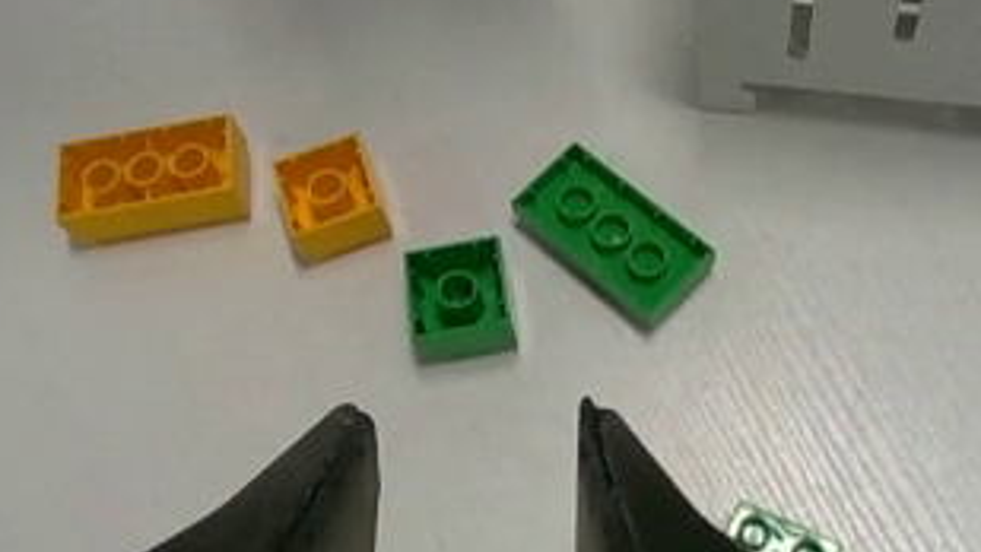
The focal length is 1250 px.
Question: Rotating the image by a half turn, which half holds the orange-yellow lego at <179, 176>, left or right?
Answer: right

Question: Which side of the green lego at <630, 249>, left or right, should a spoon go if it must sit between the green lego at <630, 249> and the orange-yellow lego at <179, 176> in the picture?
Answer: left

